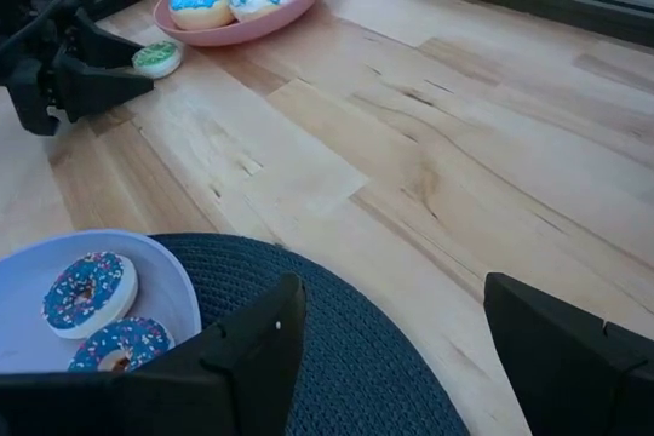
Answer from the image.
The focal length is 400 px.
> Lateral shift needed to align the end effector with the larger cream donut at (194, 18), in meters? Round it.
That's 0.18 m to the left.
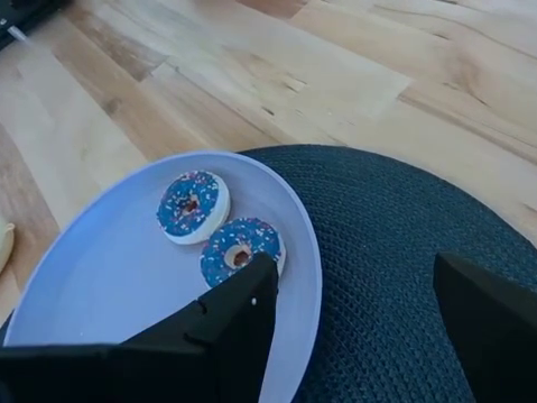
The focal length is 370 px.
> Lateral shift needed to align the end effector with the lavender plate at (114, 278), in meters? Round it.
That's 0.15 m to the left.
